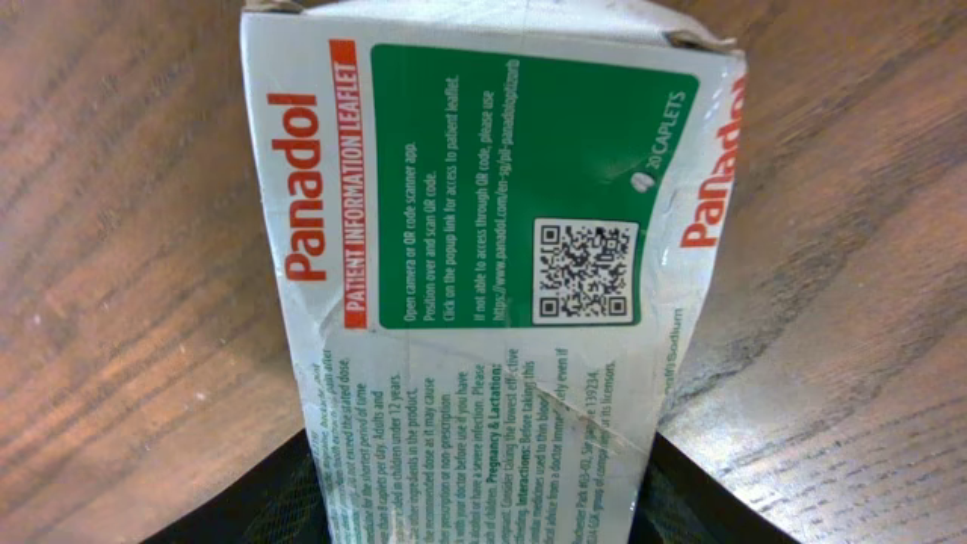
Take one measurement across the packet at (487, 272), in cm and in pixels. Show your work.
Physical size ≈ 5.5 cm
Endpoints: (277, 272), (710, 272)
Size in pixels = 710 - 277 = 433 px
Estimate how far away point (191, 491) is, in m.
0.115
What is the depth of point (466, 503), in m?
0.068
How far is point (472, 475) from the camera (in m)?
0.067
